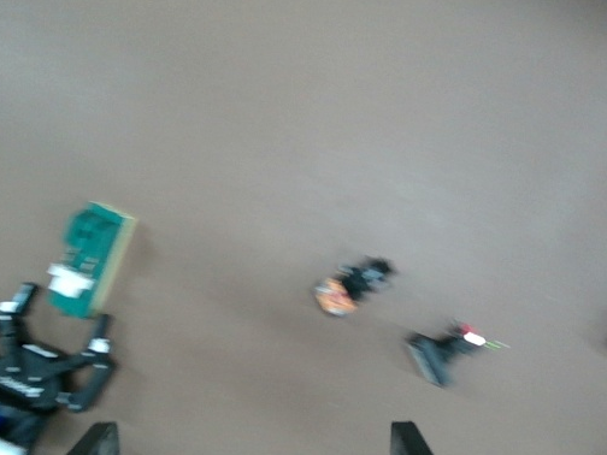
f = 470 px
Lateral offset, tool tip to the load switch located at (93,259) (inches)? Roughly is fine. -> left by 7 inches
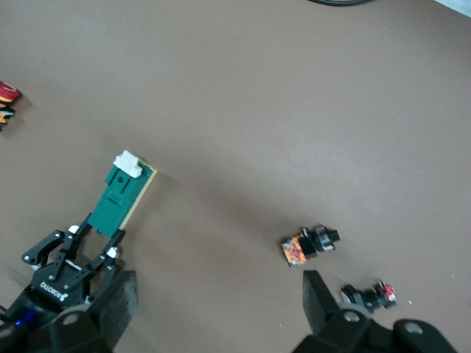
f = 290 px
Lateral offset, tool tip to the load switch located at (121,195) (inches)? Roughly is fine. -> left by 6 inches
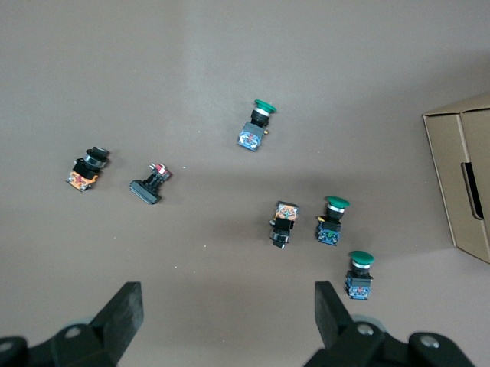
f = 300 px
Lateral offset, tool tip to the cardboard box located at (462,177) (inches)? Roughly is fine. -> right by 13 inches
